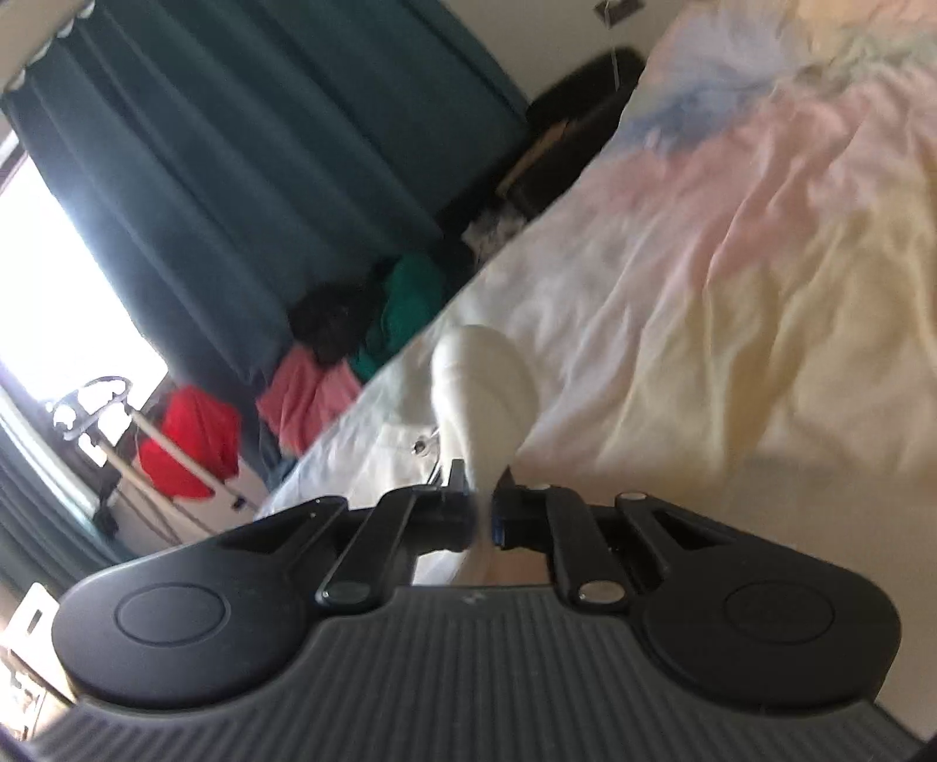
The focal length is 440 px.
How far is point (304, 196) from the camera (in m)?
1.270
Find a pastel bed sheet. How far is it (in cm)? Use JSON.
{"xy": [720, 316], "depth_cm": 19.6}
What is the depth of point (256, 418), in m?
1.118
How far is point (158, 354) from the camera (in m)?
1.118
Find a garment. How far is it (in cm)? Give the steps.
Location: (414, 286)
Endpoints: (354, 372), (435, 264)
Span in pixels = sqrt((435 - 354)^2 + (372 - 264)^2) = 135 px
Actual span: about 31.3 cm
Distance from the camera = focal length * actual span / span in pixels = 440 * 31.3 / 135 = 102.0 cm
